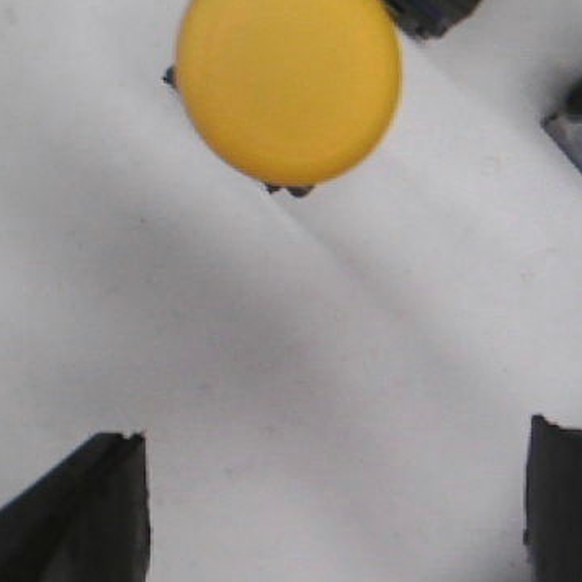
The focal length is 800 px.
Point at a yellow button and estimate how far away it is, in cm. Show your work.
Pixel: (288, 44)
Endpoints: (189, 115), (388, 16)
Span in the image = sqrt((388 - 189)^2 + (115 - 16)^2) = 222 px
True span ≈ 3.8 cm
Depth = focal length * true span / span in the image = 800 * 3.8 / 222 = 13.7 cm
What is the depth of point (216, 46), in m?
0.13
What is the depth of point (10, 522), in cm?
8.9
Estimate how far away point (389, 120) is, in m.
0.14
